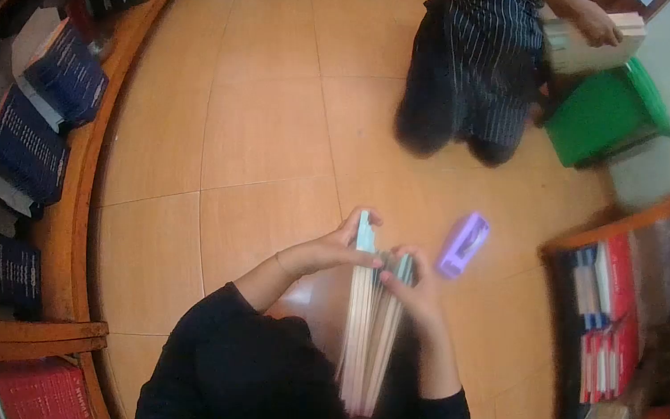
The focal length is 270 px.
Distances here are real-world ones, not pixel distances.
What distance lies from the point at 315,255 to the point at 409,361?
0.729ft

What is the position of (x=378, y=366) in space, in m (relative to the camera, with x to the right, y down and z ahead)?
(0.056, 0.216, 0.330)

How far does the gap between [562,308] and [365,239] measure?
822mm

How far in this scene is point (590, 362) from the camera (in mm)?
491

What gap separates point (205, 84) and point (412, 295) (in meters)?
0.979

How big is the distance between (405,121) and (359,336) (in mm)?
629

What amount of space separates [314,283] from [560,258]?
2.612 feet

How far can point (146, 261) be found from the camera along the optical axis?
2.064 ft

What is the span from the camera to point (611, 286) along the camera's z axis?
1.583 feet

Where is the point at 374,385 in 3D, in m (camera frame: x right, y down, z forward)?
(0.049, 0.242, 0.319)

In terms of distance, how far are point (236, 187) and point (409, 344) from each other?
1.972 feet

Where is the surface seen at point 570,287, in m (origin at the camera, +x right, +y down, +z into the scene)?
(0.761, 0.254, 0.616)

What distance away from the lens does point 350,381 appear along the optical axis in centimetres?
31.7

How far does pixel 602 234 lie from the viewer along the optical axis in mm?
551

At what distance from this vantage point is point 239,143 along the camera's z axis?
2.603ft

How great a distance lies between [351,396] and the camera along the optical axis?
0.311 metres

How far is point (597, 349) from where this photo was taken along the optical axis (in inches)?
19.25

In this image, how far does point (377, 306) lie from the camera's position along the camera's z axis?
358 millimetres
